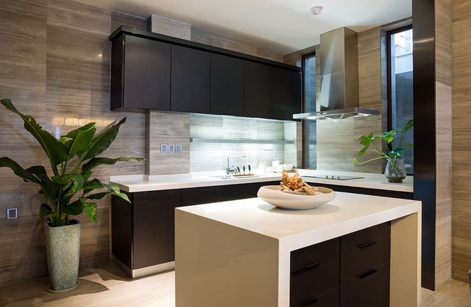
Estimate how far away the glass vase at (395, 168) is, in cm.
334.8
